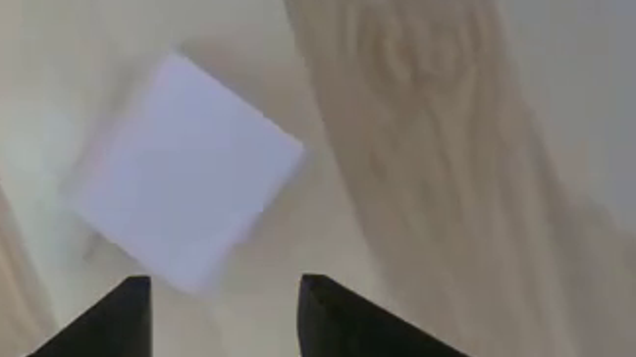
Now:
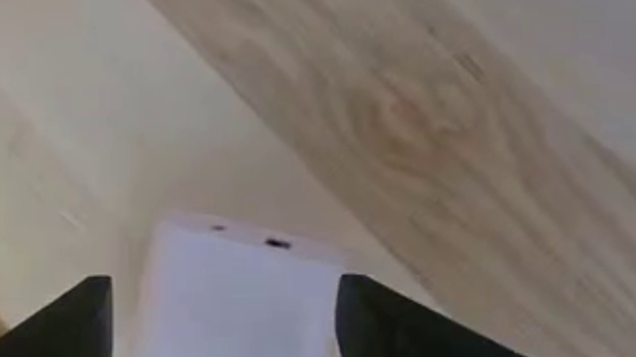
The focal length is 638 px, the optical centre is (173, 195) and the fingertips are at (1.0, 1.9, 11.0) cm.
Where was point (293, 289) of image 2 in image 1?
[257, 159]
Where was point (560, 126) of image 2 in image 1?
[515, 105]
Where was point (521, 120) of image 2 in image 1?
[488, 86]
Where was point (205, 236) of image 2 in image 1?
[196, 72]
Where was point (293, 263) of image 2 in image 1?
[265, 129]
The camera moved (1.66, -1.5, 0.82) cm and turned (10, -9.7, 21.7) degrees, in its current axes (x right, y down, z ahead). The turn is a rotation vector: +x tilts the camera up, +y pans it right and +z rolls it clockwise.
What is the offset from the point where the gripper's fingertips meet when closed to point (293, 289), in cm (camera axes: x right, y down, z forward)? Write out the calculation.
Match in image 1: (257, 159)
Lens distortion: small
With the camera's turn undone = (257, 159) rotated by (-10, 9.7, -21.7) degrees = (369, 218)
Parallax in x = 369 - 293 = 76 px
Pixels from centre = 369 - 173 = 196 px
Depth = (focal length × move right - pixels from centre × move ahead) / parallax = (638 × 1.66 - 196 × 0.82) / 76 = (1059.08 - 160.72) / 76 = 898.36 / 76 = 11.8 cm
Right of the camera = (x - centre x) × depth / focal length = (293 - 173) × 11.8 / 638 = 2.2 cm
Down from the camera = (y - centre y) × depth / focal length = (289 - 195) × 11.8 / 638 = 1.7 cm
From the fingertips = (right, down, depth) - fingertips = (2.2, 1.7, 11.8) - (1.0, 1.9, 11.0) = (1.2, -0.2, 0.8) cm
Would closing now pinch that exact spot? maybe
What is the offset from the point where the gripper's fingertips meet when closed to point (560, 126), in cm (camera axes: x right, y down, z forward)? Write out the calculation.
Match in image 1: (515, 105)
Lens distortion: small
With the camera's turn undone = (515, 105) rotated by (-10, 9.7, -21.7) degrees = (611, 60)
Parallax in y = 60 - 126 = -66 px
Pixels from centre = 60 - 195 = -135 px
Depth = (focal length × move down - pixels from centre × move ahead) / parallax = (638 × (-1.5) - (-135) × 0.82) / (-66) = (-957 - (-110.7)) / (-66) = -846.3 / (-66) = 12.8 cm
Right of the camera = (x - centre x) × depth / focal length = (560 - 173) × 12.8 / 638 = 7.8 cm
Down from the camera = (y - centre y) × depth / focal length = (126 - 195) × 12.8 / 638 = -1.4 cm
From the fingertips = (right, down, depth) - fingertips = (7.8, -1.4, 12.8) - (1.0, 1.9, 11.0) = (6.8, -3.3, 1.8) cm
Would closing now pinch that exact spot? no
